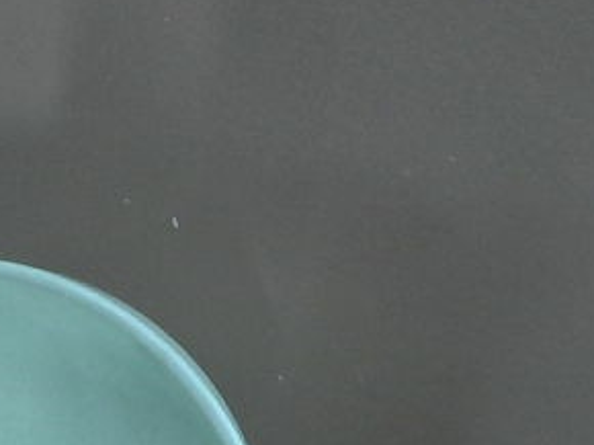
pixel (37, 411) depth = 23.1 cm
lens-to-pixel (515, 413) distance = 23.8 cm
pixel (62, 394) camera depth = 23.1 cm
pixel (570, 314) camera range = 23.6 cm
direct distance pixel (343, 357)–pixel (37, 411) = 7.5 cm
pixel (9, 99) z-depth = 24.1 cm
